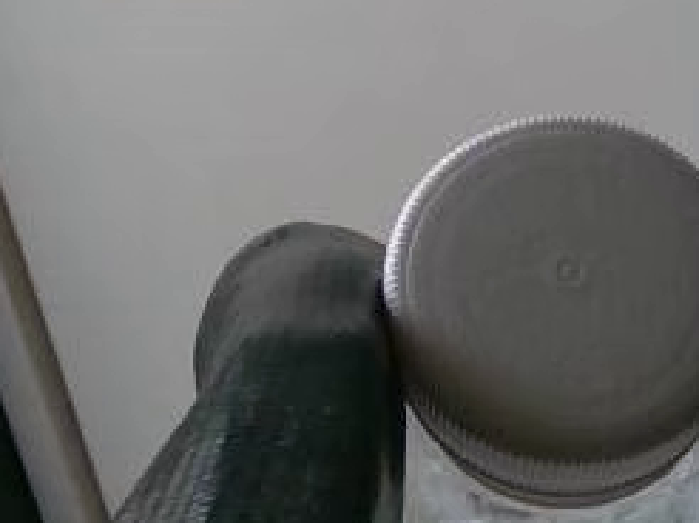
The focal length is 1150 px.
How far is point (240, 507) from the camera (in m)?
0.061
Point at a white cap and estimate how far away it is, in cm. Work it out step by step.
Position in the image: (569, 294)
Edge pixels: (527, 124), (620, 496)
Size in the image = sqrt((620 - 527)^2 + (496 - 124)^2) = 383 px
Actual size: about 3.0 cm
Distance from the camera = focal length * actual size / size in the image = 1150 * 3.0 / 383 = 9.0 cm
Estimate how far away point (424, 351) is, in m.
0.086
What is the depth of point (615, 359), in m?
0.085
